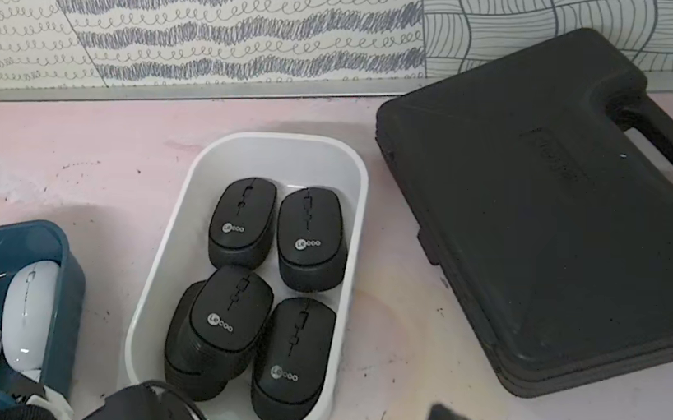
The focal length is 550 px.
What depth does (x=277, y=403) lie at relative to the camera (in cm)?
43.5

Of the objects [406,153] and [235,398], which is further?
[406,153]

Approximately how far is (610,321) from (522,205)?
0.084 meters

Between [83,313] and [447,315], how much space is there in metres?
0.327

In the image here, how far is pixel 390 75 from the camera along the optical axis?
2.112 ft

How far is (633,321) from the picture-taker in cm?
41.0

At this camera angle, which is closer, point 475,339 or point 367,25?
point 475,339

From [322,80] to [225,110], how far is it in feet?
0.383

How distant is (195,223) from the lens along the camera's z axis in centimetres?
51.5

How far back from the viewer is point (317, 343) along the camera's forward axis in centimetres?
45.8

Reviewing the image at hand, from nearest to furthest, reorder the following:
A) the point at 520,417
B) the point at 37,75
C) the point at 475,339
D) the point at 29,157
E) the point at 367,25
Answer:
the point at 520,417, the point at 475,339, the point at 367,25, the point at 29,157, the point at 37,75

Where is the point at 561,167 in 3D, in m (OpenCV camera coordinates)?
(0.150, -0.033, 0.469)

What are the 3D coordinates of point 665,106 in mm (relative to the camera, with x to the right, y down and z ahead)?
(258, -87, 567)

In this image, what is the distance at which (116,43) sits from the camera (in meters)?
0.643

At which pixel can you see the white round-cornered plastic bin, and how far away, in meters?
[277,143], 0.527 meters

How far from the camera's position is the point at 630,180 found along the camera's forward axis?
45.8cm

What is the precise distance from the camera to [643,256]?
0.429 metres

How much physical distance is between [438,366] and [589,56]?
0.855ft

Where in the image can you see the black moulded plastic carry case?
(586, 208)
